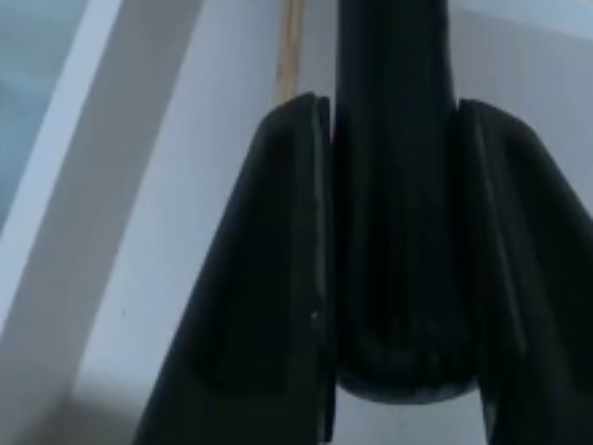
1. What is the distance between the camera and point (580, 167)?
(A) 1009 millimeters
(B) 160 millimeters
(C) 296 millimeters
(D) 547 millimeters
D
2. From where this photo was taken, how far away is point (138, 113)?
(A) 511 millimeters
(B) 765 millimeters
A
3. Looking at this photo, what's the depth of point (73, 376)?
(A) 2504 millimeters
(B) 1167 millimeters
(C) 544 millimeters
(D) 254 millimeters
C
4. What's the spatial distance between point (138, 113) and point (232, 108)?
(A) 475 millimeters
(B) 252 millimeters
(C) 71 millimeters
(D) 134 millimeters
C
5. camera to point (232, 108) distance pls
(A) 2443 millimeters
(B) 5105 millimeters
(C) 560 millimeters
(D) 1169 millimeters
C
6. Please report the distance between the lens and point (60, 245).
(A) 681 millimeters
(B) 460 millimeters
B
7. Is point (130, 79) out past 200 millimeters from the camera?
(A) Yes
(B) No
A
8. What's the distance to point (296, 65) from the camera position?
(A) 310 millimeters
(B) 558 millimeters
B
